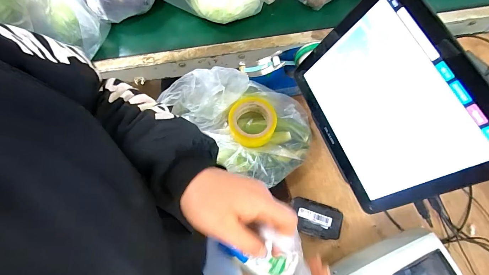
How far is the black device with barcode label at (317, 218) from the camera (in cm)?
64.3
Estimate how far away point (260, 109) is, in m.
0.62
